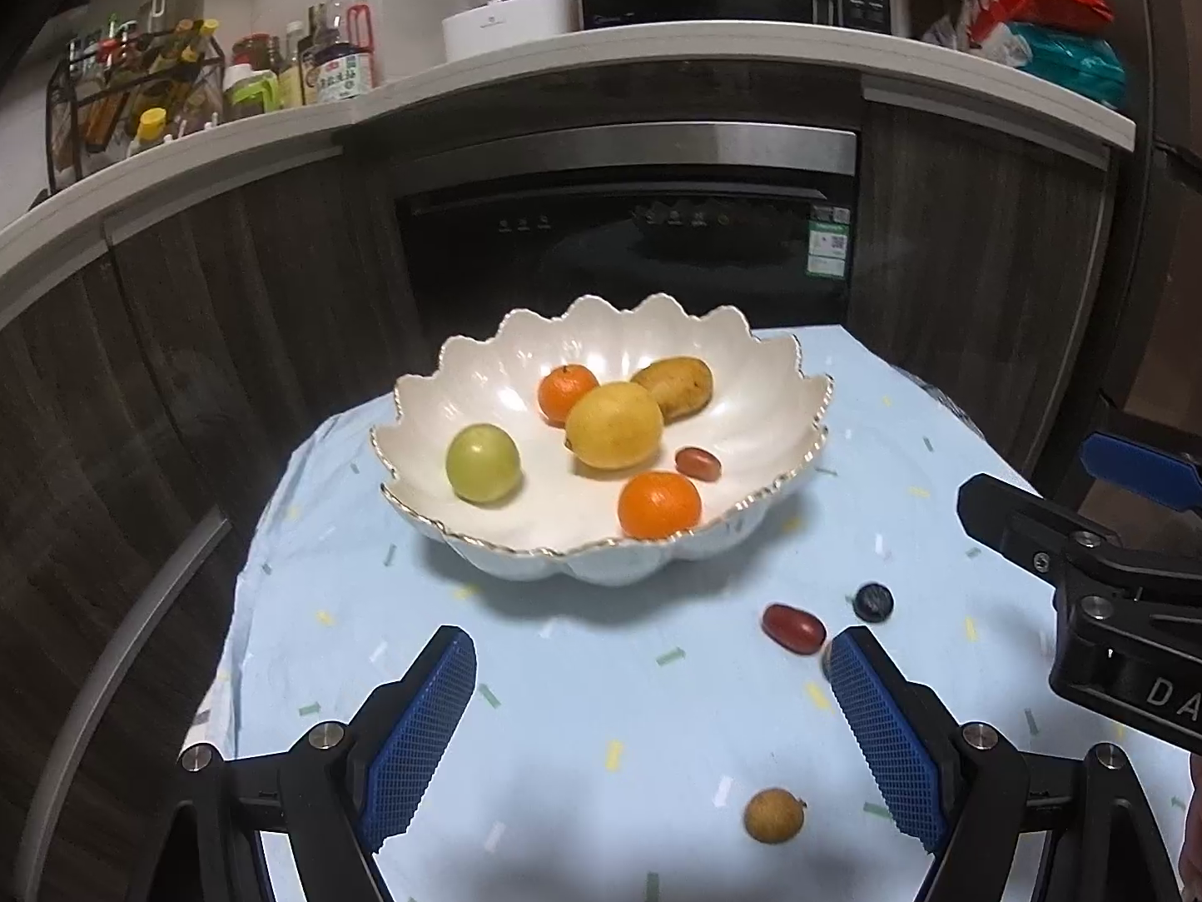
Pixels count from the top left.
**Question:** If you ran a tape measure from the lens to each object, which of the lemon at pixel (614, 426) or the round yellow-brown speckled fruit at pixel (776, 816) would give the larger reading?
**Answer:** the lemon

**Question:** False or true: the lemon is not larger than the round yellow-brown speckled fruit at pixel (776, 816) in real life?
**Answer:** false

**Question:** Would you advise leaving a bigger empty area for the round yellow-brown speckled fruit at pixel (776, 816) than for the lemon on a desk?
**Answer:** no

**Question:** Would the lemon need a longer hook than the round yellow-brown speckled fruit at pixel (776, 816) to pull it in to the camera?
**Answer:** yes

